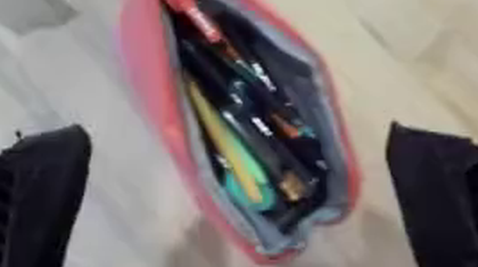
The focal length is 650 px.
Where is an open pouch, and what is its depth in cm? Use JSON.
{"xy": [245, 121], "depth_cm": 46.6}
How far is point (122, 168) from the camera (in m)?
0.494
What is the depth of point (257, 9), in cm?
42.3
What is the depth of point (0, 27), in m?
0.518
